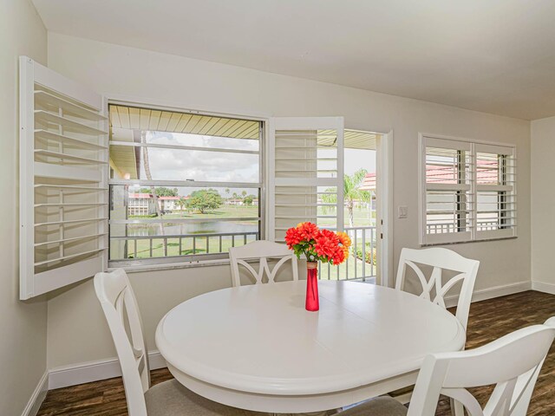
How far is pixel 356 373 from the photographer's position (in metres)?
0.95

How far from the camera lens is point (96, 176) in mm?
2193

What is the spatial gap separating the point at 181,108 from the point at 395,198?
2.45m

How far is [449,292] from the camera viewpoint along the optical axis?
13.0 ft

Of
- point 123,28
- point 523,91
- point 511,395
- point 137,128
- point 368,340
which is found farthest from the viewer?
point 523,91

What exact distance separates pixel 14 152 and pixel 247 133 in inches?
68.6

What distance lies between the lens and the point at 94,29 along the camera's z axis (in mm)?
2180

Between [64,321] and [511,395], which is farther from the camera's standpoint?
[64,321]

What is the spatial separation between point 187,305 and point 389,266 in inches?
101

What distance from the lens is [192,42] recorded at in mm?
2371

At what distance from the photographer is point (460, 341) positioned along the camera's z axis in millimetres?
1160

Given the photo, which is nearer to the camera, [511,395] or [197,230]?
[511,395]

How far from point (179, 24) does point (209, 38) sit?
0.81 ft

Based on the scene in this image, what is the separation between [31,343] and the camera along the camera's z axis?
1.96 metres

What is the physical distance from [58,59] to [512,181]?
17.9ft

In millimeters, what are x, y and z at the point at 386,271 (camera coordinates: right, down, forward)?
(1211, 709, 3521)

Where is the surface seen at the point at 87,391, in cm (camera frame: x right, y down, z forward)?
(-134, 129, 222)

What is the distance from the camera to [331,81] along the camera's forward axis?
10.3ft

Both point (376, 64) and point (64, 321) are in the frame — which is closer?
point (64, 321)

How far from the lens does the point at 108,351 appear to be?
241cm

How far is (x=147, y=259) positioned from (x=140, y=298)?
12.2 inches

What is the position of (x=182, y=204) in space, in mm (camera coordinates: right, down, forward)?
(-813, -33, 2709)

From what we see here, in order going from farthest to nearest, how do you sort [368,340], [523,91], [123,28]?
[523,91], [123,28], [368,340]
